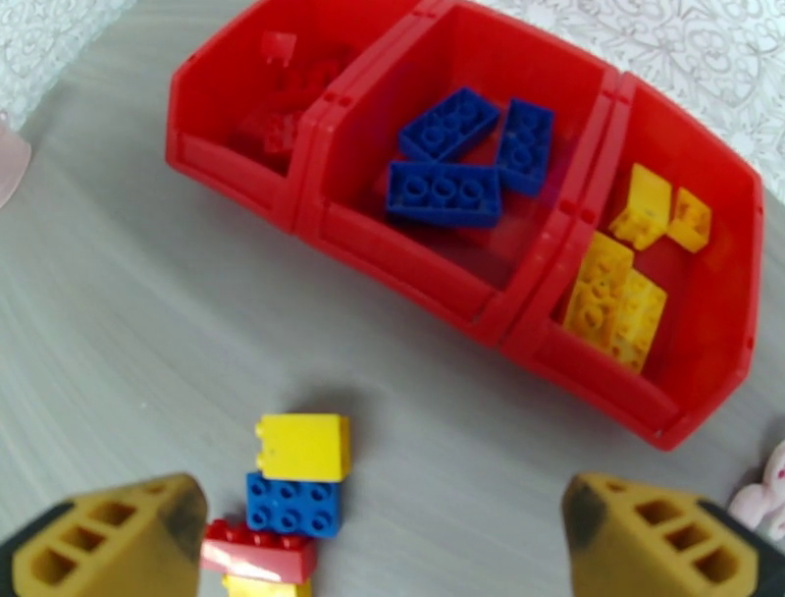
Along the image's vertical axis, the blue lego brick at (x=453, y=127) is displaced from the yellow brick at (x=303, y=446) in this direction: up.
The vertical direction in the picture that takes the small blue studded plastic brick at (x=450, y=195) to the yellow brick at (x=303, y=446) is down.
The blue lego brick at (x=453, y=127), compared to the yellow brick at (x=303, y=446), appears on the right side in the image.
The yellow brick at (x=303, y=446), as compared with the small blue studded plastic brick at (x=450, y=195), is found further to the left in the image.
